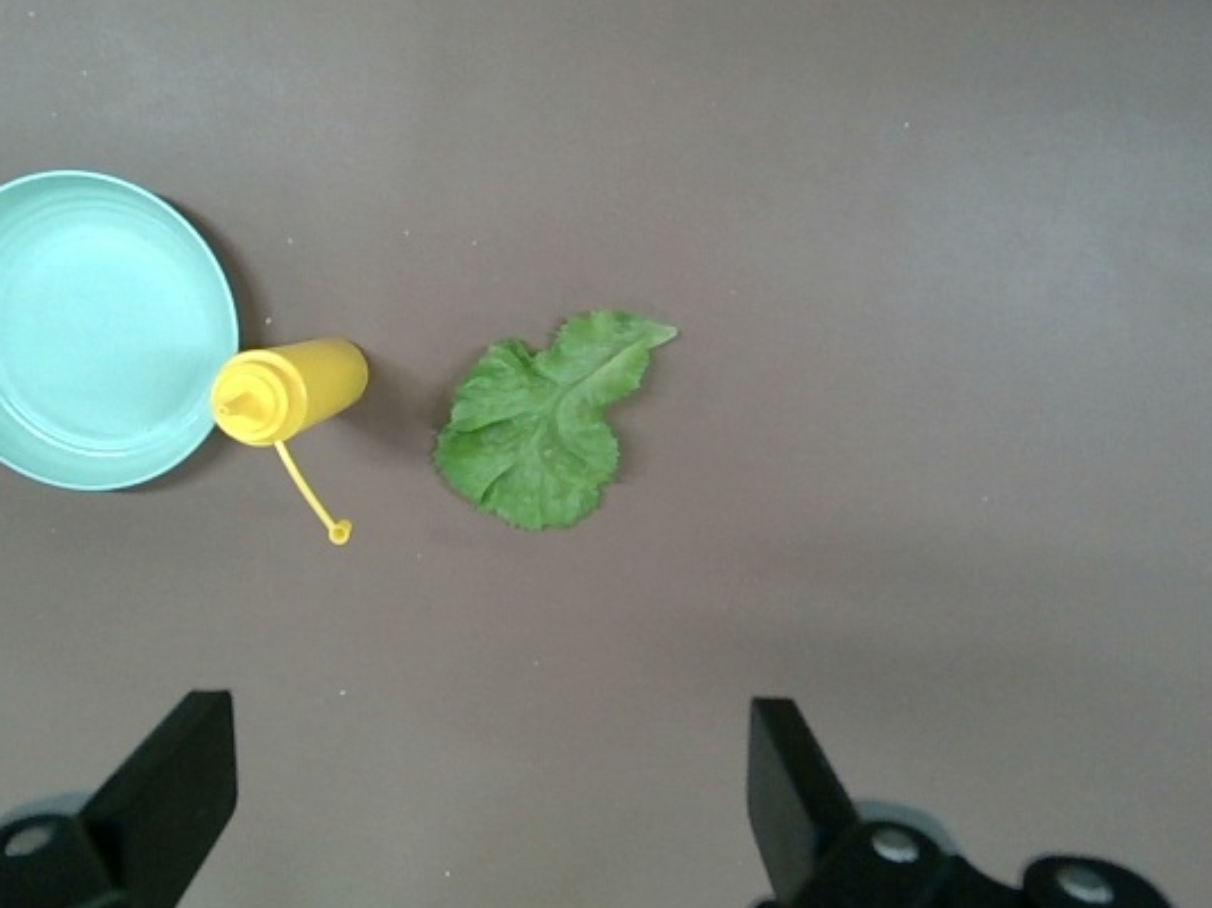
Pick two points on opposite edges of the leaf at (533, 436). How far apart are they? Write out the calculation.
Actual size ≈ 14.2 cm
Edge pixels: (499, 516), (587, 314)
Apparent size = √((587 - 499)² + (516 - 314)²) = 220 px
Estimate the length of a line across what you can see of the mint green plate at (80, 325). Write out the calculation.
Actual size ≈ 19.6 cm
Edge pixels: (29, 475), (124, 183)
Apparent size = √((124 - 29)² + (475 - 183)²) = 307 px
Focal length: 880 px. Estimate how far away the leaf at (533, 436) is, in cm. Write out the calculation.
Distance from the camera = focal length × actual size / apparent size = 880 × 14.2 / 220 = 56.8 cm
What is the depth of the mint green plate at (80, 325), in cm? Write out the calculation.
Distance from the camera = focal length × actual size / apparent size = 880 × 19.6 / 307 = 56.2 cm
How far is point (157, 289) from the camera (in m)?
0.556
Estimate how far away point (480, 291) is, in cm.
55.8
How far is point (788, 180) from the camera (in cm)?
54.4
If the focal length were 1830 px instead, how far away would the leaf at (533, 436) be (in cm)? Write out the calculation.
Distance from the camera = focal length × actual size / apparent size = 1830 × 14.2 / 220 = 118.1 cm
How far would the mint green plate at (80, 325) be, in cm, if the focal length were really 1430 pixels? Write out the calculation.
Distance from the camera = focal length × actual size / apparent size = 1430 × 19.6 / 307 = 91.3 cm
